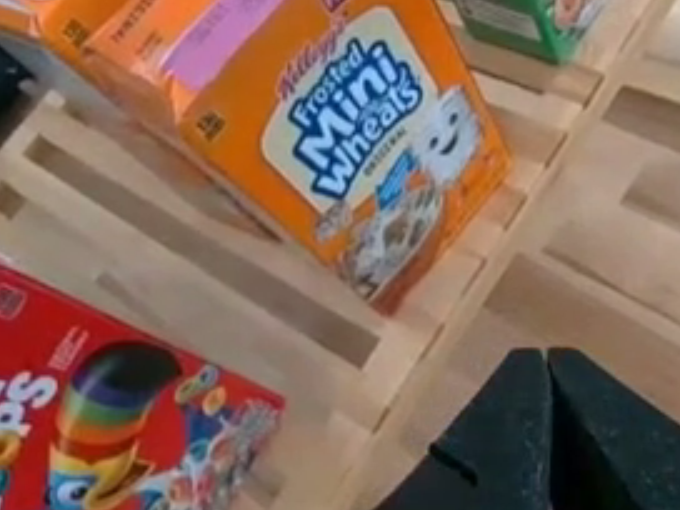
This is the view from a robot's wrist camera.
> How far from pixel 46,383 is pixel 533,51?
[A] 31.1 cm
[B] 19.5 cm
B
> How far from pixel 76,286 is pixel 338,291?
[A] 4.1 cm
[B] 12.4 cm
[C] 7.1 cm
B
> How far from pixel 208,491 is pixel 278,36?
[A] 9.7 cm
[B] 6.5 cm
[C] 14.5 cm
C
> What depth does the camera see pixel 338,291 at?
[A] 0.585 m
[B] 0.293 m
B
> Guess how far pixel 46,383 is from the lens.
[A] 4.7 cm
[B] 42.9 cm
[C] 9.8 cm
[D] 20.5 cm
D
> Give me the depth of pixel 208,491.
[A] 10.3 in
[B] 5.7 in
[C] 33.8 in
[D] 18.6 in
A
